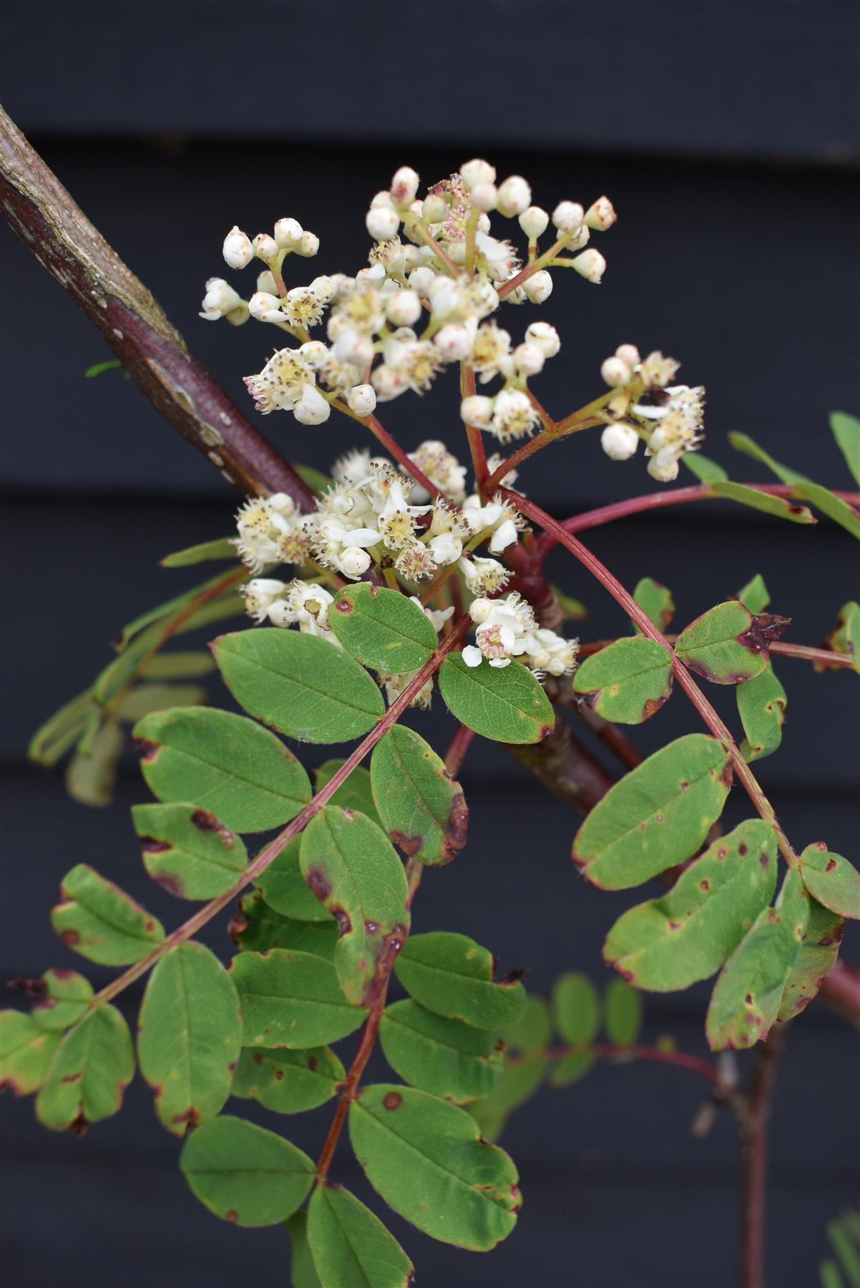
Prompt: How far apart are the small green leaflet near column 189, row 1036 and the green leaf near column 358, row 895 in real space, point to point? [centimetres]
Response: 2.7

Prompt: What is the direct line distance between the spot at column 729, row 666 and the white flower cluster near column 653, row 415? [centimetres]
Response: 3.6

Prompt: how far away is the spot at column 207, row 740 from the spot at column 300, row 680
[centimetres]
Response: 1.5

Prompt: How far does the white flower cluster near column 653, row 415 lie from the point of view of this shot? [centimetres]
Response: 17.0

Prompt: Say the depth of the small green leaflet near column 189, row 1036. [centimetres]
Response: 15.7

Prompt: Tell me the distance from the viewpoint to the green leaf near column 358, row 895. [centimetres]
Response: 16.2

